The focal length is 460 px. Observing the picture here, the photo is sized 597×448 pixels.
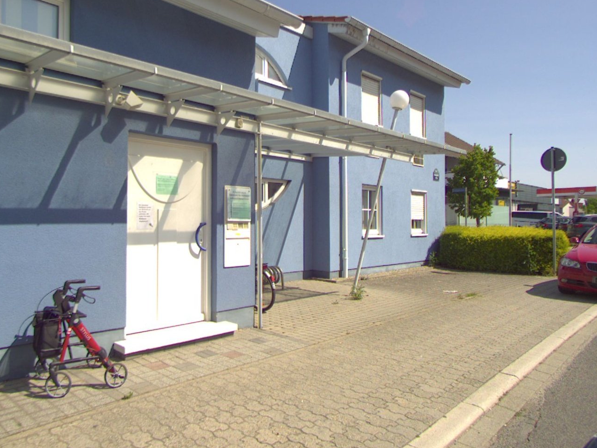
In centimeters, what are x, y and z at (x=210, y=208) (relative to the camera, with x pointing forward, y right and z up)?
(563, -109, 19)

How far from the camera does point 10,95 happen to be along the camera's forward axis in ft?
12.2

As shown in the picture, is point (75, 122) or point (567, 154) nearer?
point (75, 122)

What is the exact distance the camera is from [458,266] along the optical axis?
46.7 ft

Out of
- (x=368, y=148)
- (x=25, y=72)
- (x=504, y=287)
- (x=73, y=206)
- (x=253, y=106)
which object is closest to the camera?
(x=25, y=72)

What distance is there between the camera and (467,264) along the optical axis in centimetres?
1395

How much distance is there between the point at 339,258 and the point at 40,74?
7970mm

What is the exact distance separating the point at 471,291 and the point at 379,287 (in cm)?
166

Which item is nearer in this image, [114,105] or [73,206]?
[73,206]

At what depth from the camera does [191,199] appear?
5459 millimetres

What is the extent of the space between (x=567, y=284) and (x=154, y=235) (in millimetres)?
8020

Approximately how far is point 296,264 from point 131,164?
20.0ft

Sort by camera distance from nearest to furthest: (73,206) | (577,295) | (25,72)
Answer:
(25,72) < (73,206) < (577,295)

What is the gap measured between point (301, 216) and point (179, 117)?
5.82m

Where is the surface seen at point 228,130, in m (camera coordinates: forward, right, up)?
(5.64, -0.88, 1.12)

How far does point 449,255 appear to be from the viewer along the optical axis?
1505 cm

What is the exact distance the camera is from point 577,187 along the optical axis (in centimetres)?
5352

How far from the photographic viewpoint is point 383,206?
1245cm

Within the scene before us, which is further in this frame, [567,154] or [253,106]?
[567,154]

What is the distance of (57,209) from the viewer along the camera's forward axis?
4.05 metres

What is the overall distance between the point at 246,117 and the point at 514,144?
2789 centimetres

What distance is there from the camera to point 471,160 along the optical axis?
2793 centimetres

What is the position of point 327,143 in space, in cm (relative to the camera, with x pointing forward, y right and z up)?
(718, 42, 120)
